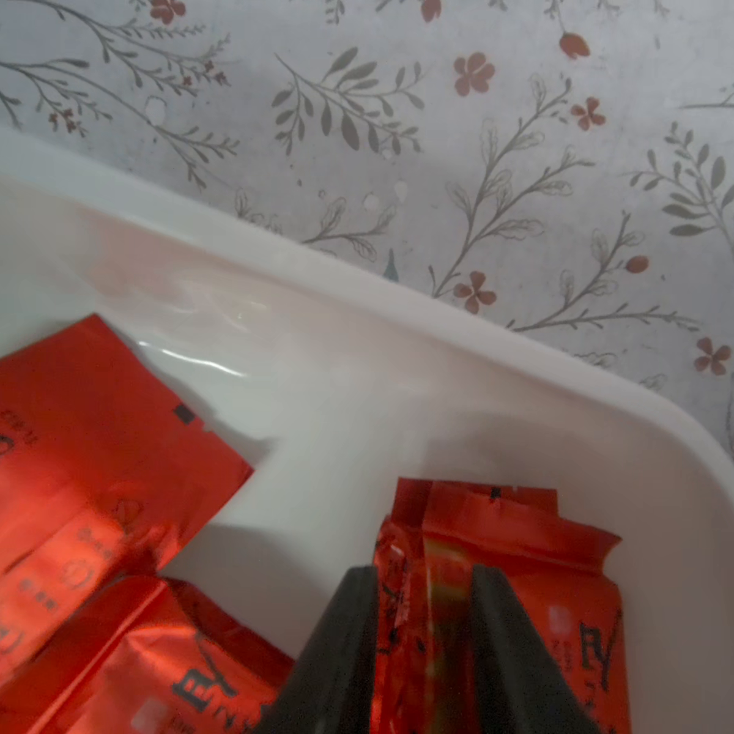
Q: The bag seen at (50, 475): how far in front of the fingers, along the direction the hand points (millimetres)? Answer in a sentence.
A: Along the gripper's pointing direction, the bag seen at (50, 475) lies ahead of the fingertips by 16 mm.
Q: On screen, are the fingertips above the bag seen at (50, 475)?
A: No.
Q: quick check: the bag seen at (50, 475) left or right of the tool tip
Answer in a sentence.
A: The lateral correction needed for the bag seen at (50, 475) is to the left.
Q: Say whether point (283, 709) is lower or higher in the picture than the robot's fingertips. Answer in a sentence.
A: Point (283, 709) is lower in the picture.
